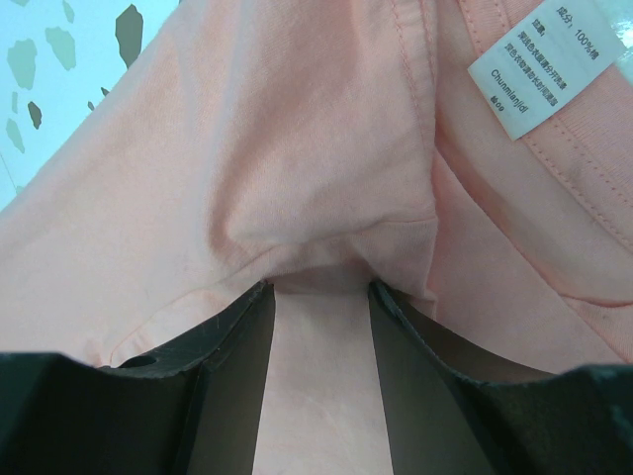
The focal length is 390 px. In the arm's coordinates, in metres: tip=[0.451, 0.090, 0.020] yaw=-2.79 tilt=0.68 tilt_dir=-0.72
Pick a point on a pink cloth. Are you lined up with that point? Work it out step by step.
Pink cloth: at (315, 147)
Spot straight below the gripper: (323, 287)
Error right in the picture ≈ -0.001 m
Error up in the picture ≈ 0.053 m
Picture right, in the arm's axes = (cos(yaw), sin(yaw)) = (cos(-2.79), sin(-2.79)) = (-0.939, -0.344)
Picture up, in the arm's axes = (-sin(yaw), cos(yaw)) = (0.344, -0.939)
Move = error right * picture right + error up * picture up = -0.001 * (-0.939, -0.344) + 0.053 * (0.344, -0.939) = (0.019, -0.049) m
Target = tip + move = (0.451, 0.090) + (0.019, -0.049) = (0.470, 0.041) m
Distance to move = sqrt(0.019^2 + (-0.049)^2) = 0.053 m
Lined up (within 0.02 m)? 0.053 >= 0.02, so no
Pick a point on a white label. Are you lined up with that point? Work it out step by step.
White label: at (548, 58)
Spot straight below the gripper: (323, 287)
Error right in the picture ≈ 0.067 m
Error up in the picture ≈ 0.079 m
Picture right, in the arm's axes = (cos(yaw), sin(yaw)) = (cos(-2.79), sin(-2.79)) = (-0.939, -0.344)
Picture up, in the arm's axes = (-sin(yaw), cos(yaw)) = (0.344, -0.939)
Move = error right * picture right + error up * picture up = 0.067 * (-0.939, -0.344) + 0.079 * (0.344, -0.939) = (-0.036, -0.097) m
Target = tip + move = (0.451, 0.090) + (-0.036, -0.097) = (0.415, -0.007) m
Distance to move = sqrt((-0.036)^2 + (-0.097)^2) = 0.103 m
Lined up (within 0.02 m)? 0.103 >= 0.02, so no
